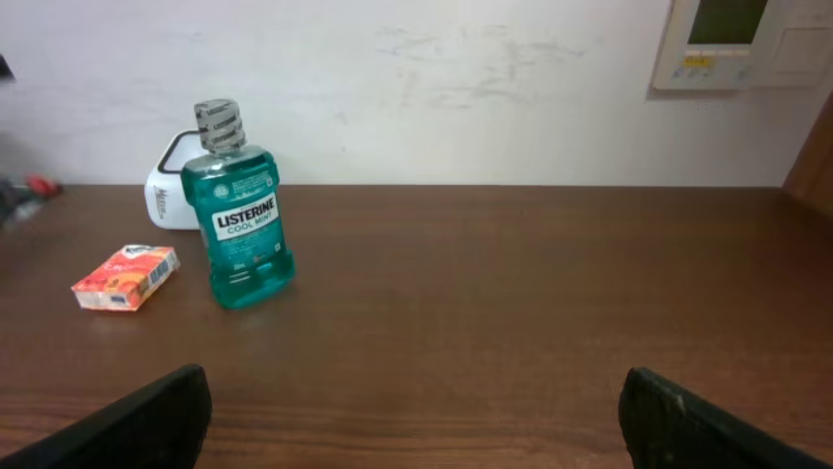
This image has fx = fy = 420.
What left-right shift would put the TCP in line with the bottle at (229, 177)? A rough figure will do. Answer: 145 mm left
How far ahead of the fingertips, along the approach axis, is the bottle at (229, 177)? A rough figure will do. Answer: roughly 245 mm
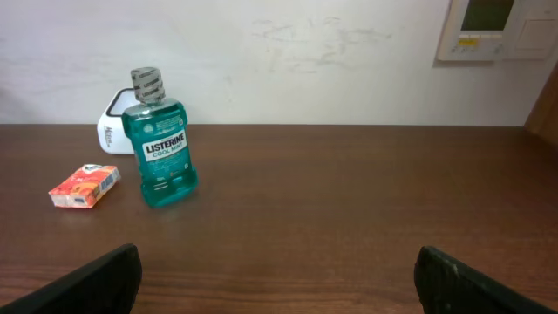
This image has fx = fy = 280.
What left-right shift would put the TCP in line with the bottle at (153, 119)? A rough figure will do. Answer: 145 mm left
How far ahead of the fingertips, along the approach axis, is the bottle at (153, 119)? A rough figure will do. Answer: roughly 245 mm
